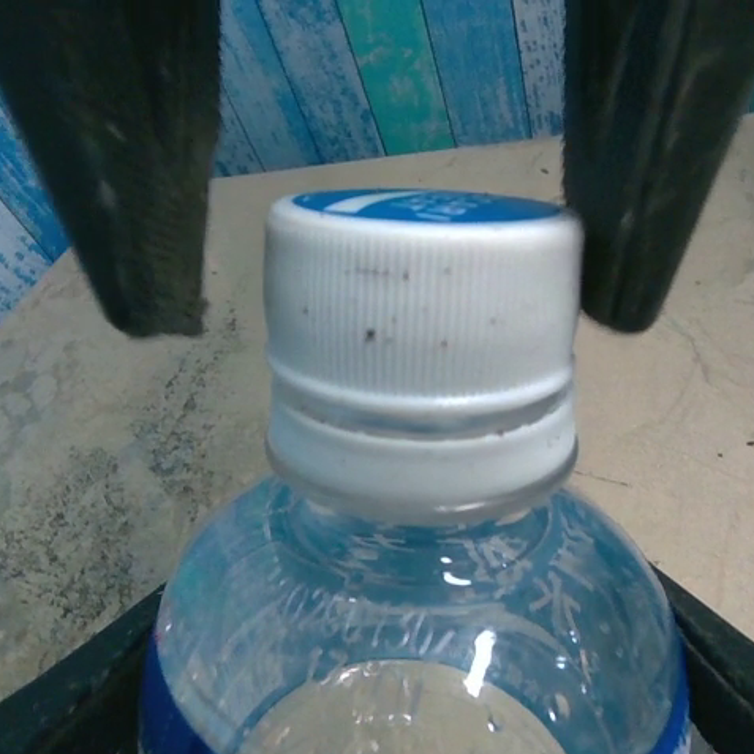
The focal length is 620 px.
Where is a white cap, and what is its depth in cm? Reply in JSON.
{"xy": [424, 307], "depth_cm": 4.8}
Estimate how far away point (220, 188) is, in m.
0.669
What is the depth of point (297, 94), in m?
0.660
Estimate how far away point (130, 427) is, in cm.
44.0
